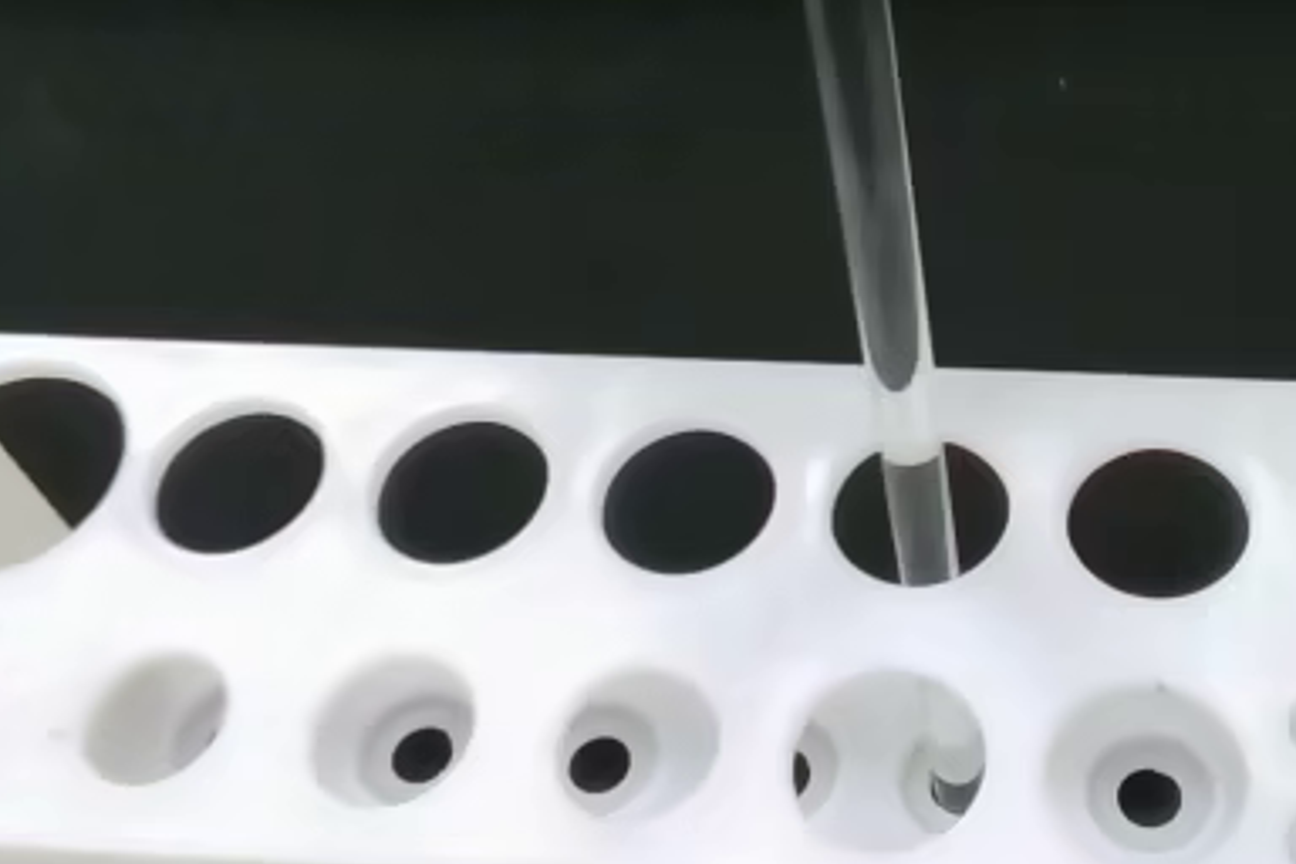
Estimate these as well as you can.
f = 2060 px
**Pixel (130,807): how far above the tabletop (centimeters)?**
8.7 cm

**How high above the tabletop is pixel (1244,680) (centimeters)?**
8.8 cm

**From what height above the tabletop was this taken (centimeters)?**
30.1 cm

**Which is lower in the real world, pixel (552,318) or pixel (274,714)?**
pixel (552,318)

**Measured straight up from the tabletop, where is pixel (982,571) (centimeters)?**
8.8 cm

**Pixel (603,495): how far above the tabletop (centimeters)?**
8.5 cm

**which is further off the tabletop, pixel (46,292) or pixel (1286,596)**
pixel (1286,596)

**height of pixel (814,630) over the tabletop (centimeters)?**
8.8 cm

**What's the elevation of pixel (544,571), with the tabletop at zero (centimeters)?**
8.8 cm

